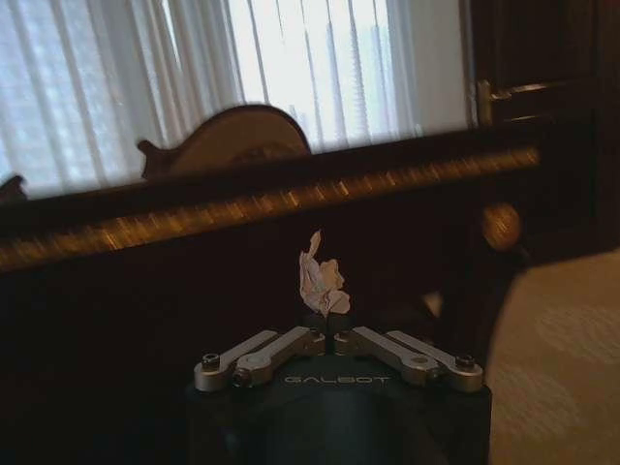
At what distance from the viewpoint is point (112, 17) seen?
1.561 metres

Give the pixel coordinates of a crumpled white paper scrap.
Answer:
(322, 279)

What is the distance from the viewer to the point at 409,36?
1929 mm
